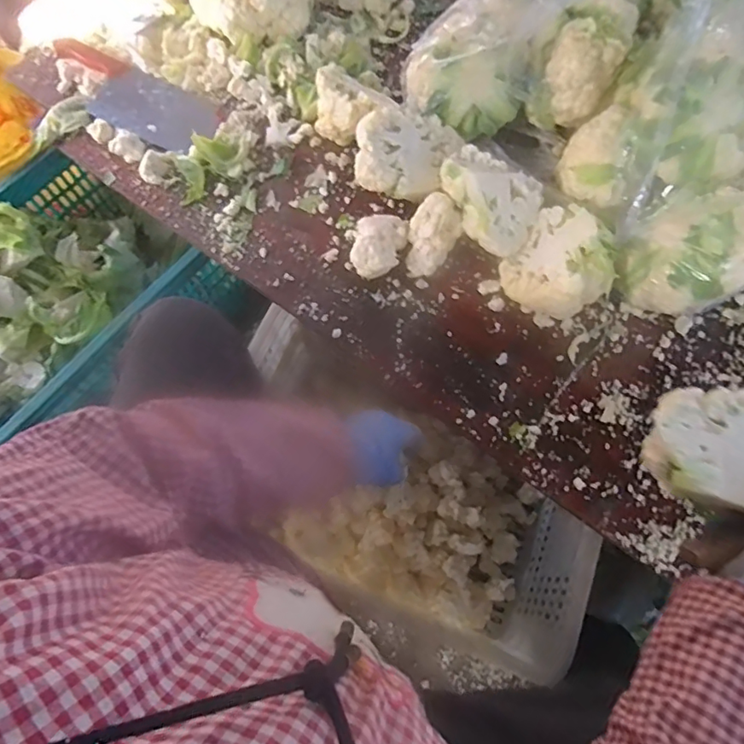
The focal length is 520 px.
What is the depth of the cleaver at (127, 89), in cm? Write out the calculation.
Edges: (53, 47), (219, 123)
True size ≈ 26.3 cm
Size in pixels = √((219 - 53)² + (123 - 47)²) = 183 px
Distance from the camera = focal length × true size / size in pixels = 520 × 26.3 / 183 = 74.7 cm
